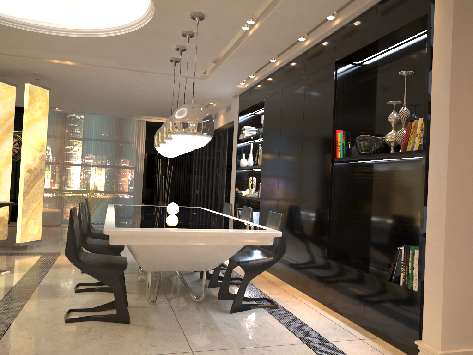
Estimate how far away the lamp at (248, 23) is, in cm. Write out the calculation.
Edges: (254, 17), (243, 30)
True size ≈ 16.9 cm
Size in the image = √((254 − 243)² + (30 − 17)²) = 17 px
Focal length ≈ 410 px
Depth = focal length × true size ÷ size in the image = 410 × 16.9 ÷ 17 = 407.6 cm
